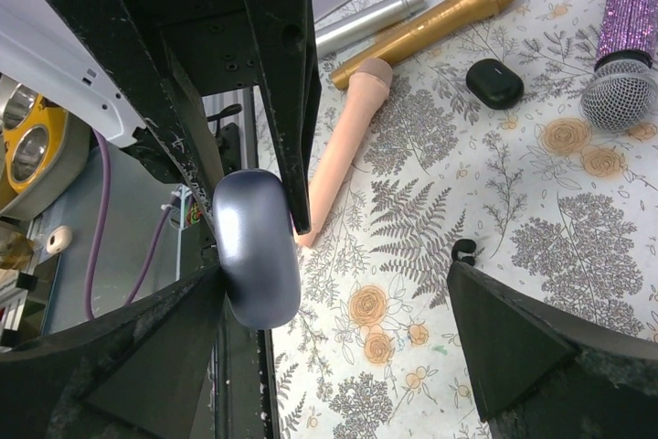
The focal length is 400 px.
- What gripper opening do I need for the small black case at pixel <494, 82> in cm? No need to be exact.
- 4 cm
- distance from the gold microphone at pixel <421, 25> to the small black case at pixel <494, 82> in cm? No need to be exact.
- 13 cm
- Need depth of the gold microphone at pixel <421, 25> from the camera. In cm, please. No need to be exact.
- 46 cm
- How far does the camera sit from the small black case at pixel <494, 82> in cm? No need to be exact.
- 39 cm
